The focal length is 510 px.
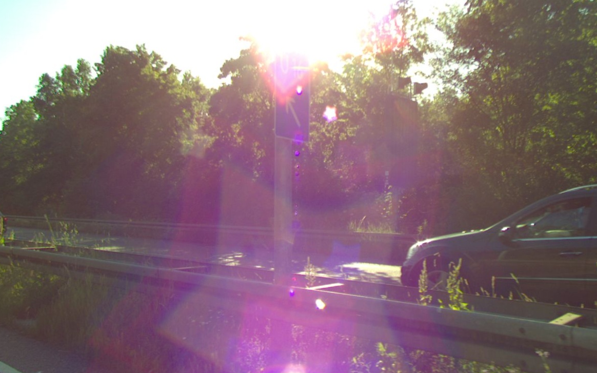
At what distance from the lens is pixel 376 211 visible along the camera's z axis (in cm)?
2221

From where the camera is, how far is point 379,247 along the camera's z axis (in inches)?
626

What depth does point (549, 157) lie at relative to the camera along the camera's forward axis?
15829 mm

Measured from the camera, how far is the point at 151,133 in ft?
137

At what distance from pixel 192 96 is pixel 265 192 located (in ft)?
48.8

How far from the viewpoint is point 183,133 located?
119 ft

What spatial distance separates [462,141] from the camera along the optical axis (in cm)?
4987

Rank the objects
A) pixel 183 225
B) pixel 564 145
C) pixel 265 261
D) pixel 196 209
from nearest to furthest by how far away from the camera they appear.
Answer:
pixel 265 261 < pixel 564 145 < pixel 183 225 < pixel 196 209

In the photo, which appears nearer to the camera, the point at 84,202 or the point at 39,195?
the point at 84,202

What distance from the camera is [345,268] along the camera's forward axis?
43.8 feet

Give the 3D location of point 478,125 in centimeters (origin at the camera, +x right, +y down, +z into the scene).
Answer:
(1839, -603, 5266)

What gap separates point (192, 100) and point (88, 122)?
25.0 ft

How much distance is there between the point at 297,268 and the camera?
42.9 feet

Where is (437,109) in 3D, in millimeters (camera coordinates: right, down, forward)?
(4626, -2515, 17188)

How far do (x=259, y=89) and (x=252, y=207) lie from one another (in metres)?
5.48

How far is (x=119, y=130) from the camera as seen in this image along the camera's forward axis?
37149 millimetres

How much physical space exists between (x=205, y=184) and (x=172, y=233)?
3446 mm

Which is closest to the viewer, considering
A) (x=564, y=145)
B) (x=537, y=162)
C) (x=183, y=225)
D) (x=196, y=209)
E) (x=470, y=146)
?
(x=564, y=145)

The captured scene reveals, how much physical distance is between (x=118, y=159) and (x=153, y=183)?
3.21 meters

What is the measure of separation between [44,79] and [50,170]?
28.4 meters

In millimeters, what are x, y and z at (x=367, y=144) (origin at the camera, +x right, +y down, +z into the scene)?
(4816, -2817, 35759)

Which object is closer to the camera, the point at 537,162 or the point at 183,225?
the point at 537,162

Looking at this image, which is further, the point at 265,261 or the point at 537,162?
the point at 537,162
